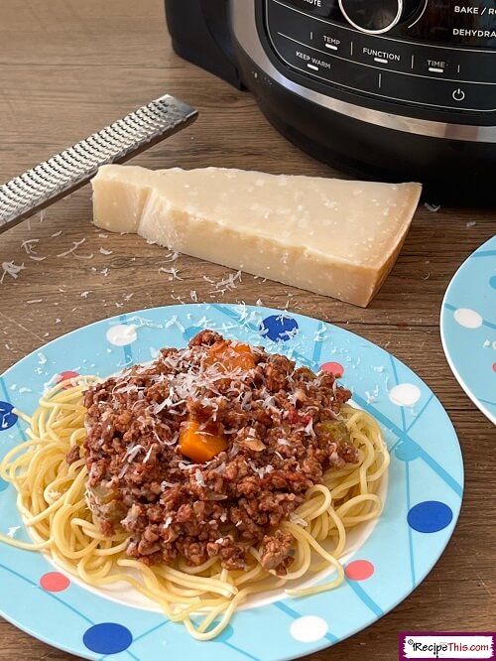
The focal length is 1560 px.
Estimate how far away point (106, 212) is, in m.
0.985
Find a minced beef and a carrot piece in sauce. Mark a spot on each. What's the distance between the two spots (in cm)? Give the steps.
Minced beef: at (225, 481), depth: about 73.3 cm
Carrot piece in sauce: at (230, 356), depth: about 79.2 cm
Gap across the image: about 5.8 cm
Depth gap = 79.2 - 73.3 = 5.9 cm
Straight-line distance = sqrt(gap across the image^2 + depth gap^2) = sqrt(5.8^2 + 5.9^2) = 8.3 cm
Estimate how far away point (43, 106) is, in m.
1.135
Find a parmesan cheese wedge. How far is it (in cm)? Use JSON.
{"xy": [265, 221], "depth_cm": 94.9}
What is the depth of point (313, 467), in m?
0.750
